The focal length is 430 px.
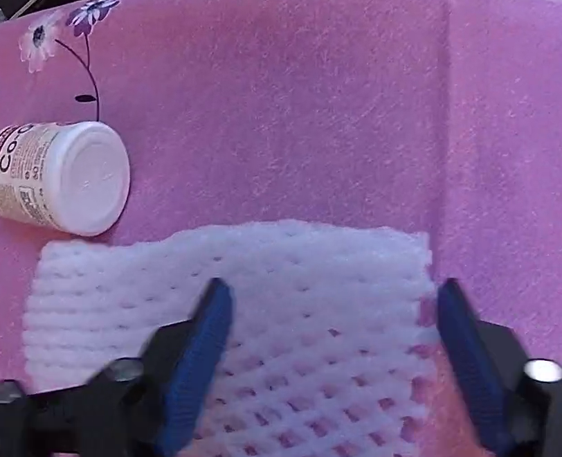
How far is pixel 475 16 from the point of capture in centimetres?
15.9

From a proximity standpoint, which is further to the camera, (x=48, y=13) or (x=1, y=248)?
(x=48, y=13)

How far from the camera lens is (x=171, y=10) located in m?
0.217

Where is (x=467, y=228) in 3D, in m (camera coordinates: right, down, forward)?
(0.064, 0.001, 0.138)

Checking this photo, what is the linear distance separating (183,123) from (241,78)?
35 millimetres

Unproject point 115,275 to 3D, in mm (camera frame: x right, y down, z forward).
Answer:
(-56, 17, 136)

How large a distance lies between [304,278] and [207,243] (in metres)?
0.034

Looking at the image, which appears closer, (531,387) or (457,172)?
(531,387)

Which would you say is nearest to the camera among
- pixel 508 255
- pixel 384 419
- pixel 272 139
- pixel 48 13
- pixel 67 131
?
pixel 384 419

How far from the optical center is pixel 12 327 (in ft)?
0.563

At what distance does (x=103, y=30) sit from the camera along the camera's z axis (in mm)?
231

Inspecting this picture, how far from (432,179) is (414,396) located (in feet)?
0.265

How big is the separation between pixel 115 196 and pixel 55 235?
45mm

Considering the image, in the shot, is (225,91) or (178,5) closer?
(225,91)

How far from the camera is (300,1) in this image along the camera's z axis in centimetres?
18.9

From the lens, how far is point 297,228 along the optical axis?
4.73 inches

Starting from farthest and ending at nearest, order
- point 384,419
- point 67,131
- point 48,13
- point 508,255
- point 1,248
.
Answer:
1. point 48,13
2. point 1,248
3. point 67,131
4. point 508,255
5. point 384,419

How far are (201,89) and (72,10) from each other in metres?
0.149

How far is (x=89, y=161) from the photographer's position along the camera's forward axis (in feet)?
0.515

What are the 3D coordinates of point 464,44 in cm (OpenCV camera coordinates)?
(7.8, -7.8, 15.8)

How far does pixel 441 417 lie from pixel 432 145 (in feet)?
0.325

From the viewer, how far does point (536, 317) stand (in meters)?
0.119

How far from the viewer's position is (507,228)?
133 millimetres
